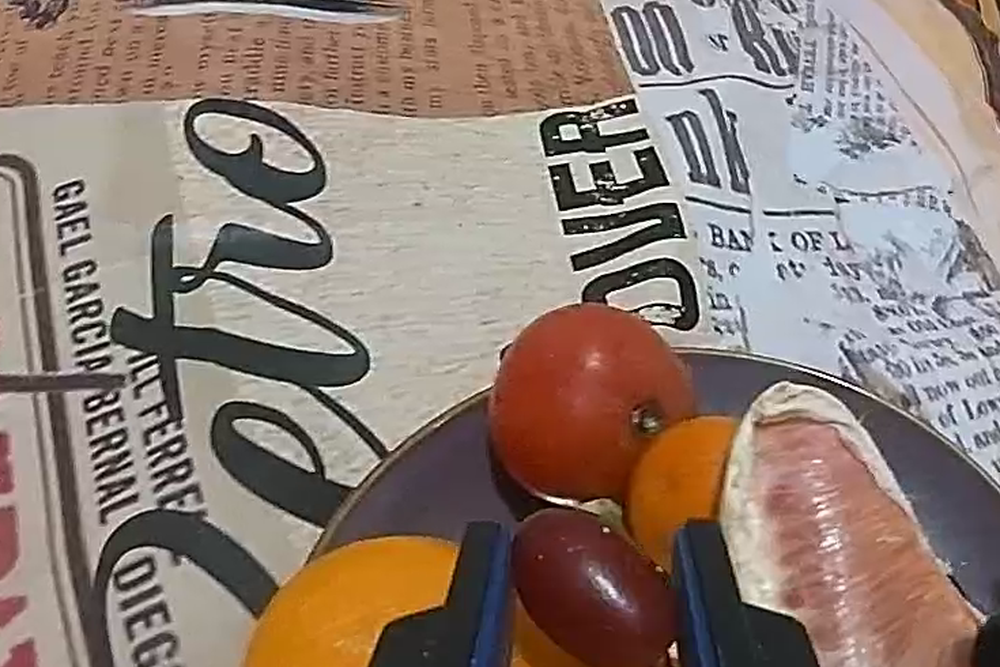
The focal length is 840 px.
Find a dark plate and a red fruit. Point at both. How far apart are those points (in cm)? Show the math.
Dark plate: pixel (437, 478), depth ≈ 19.7 cm
Red fruit: pixel (588, 380), depth ≈ 18.0 cm
Gap in the image plane ≈ 4.4 cm
Depth gap = 19.7 - 18.0 = 1.7 cm
Distance = √(gap in the image plane² + depth gap²) = √(4.4² + 1.7²) = 4.7 cm
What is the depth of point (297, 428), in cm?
22.4
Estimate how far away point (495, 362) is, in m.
0.254
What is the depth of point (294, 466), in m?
0.215
